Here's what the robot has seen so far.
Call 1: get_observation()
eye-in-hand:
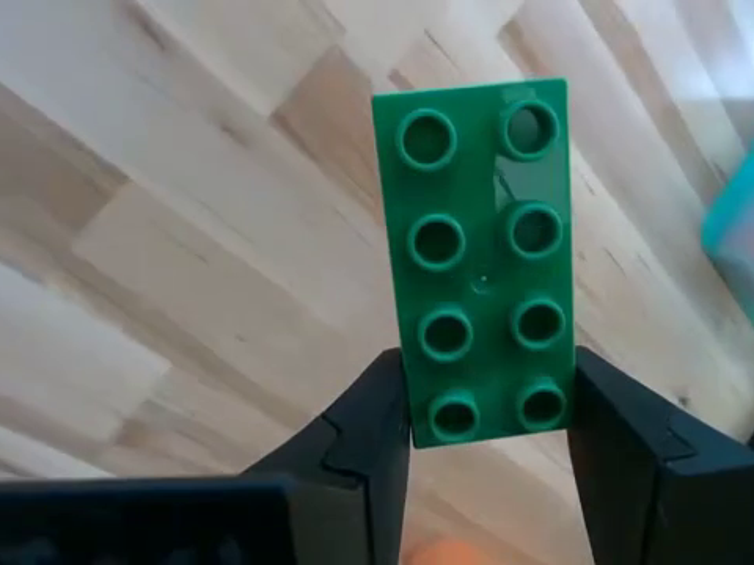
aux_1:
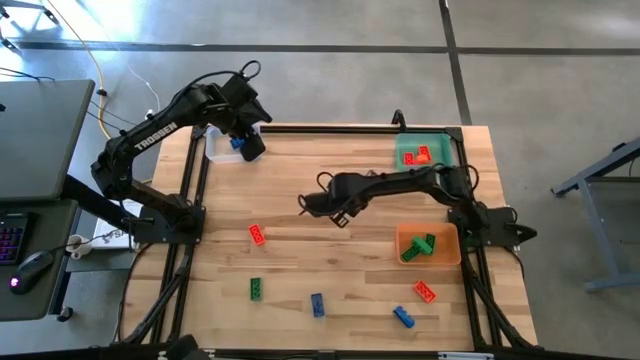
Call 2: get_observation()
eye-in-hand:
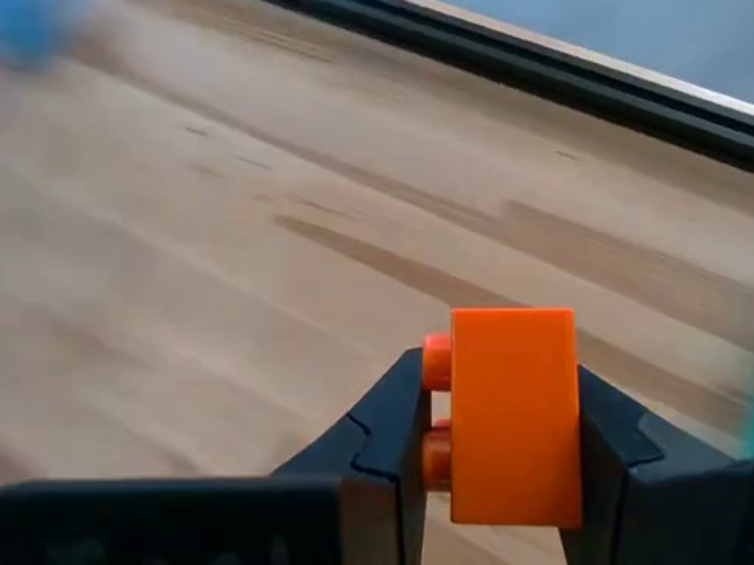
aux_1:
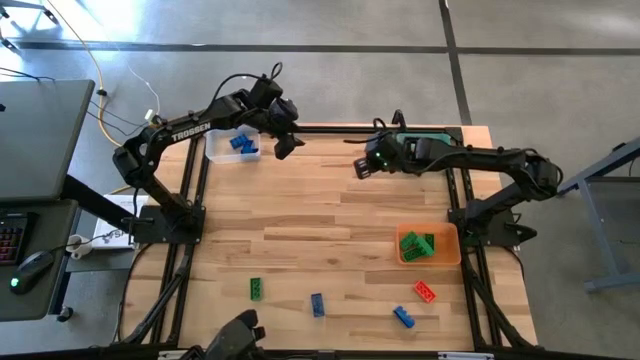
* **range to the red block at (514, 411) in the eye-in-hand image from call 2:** 7.9 cm.
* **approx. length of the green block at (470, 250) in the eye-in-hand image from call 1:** 5.8 cm.
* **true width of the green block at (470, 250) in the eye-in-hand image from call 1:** 2.9 cm.
